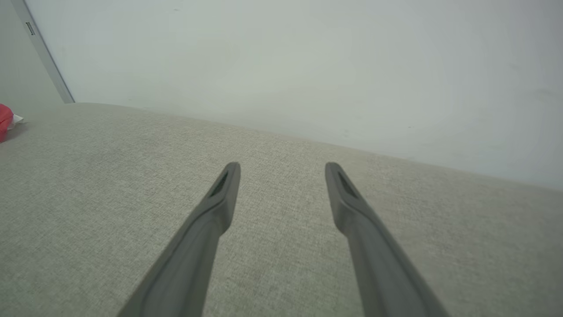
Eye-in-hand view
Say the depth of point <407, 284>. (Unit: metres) 0.055 metres
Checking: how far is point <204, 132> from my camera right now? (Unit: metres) 0.321 metres
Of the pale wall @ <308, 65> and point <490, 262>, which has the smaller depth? point <490, 262>
